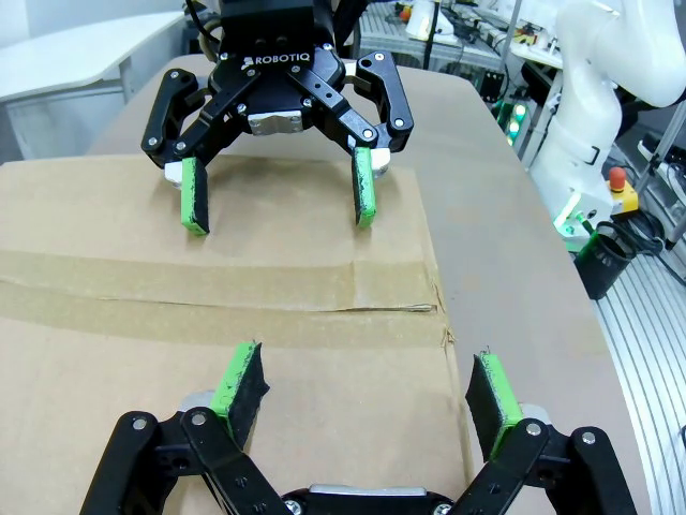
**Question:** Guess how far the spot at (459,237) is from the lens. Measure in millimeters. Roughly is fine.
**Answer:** 377 mm

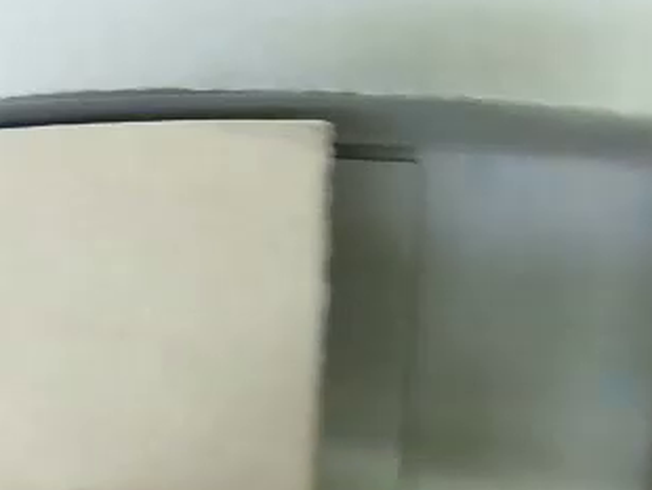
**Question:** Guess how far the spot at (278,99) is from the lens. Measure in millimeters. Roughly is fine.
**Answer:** 136 mm

